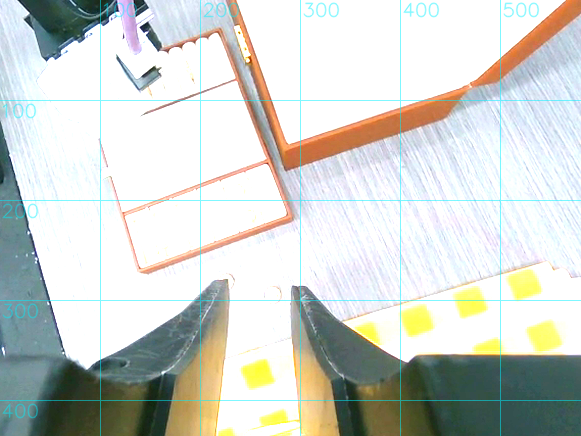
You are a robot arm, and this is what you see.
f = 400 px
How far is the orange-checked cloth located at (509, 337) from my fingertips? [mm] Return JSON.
{"value_mm": 320}

